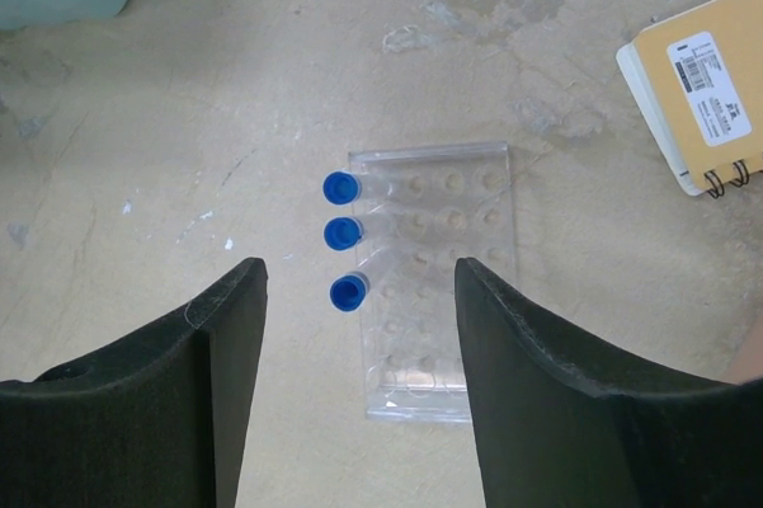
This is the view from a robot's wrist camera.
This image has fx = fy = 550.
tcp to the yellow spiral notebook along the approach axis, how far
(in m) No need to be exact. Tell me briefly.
The approach-axis offset between the TCP and the yellow spiral notebook is 0.12 metres.

